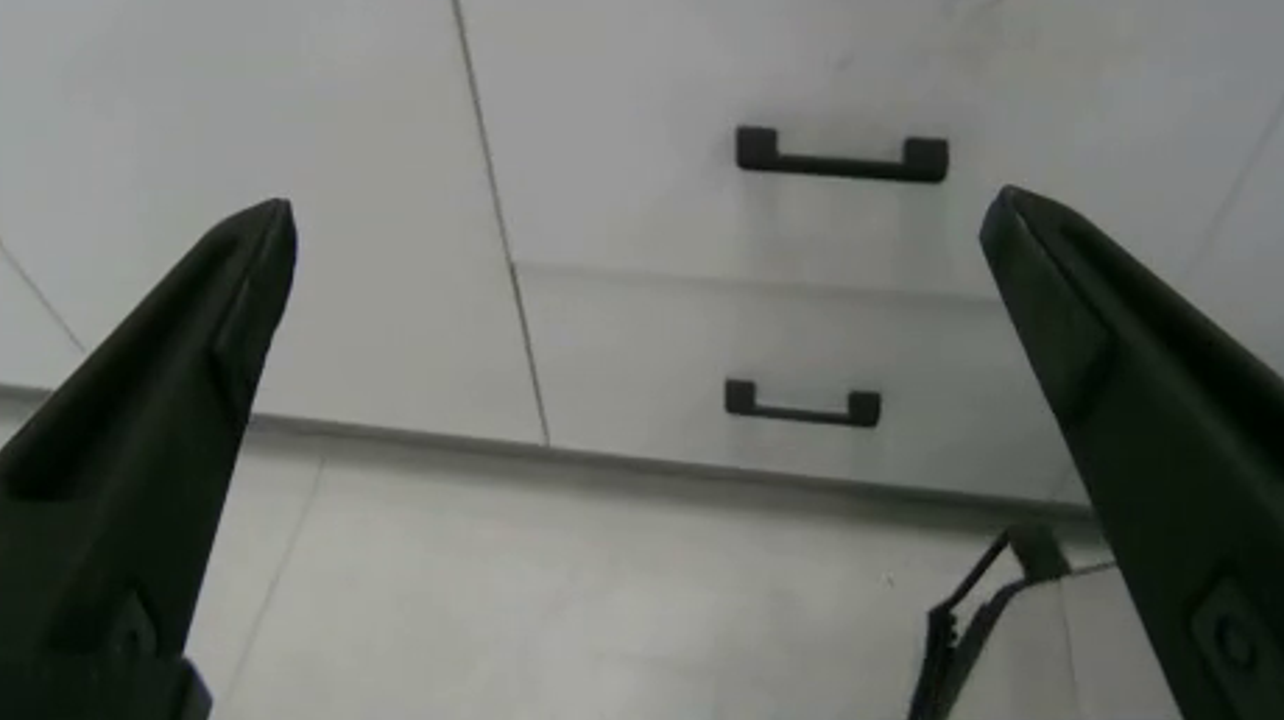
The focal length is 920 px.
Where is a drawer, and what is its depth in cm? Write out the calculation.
Location: (1095, 57)
Opposite edges: (483, 113), (1267, 117)
Apparent size = √((1267 - 483)² + (117 - 113)²) = 784 px
Real size ≈ 37.8 cm
Depth = focal length × real size / apparent size = 920 × 37.8 / 784 = 44.4 cm
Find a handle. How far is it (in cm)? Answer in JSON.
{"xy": [922, 168], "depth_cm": 45.4}
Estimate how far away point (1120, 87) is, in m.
0.43
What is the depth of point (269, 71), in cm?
49.8
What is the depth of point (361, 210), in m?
0.56
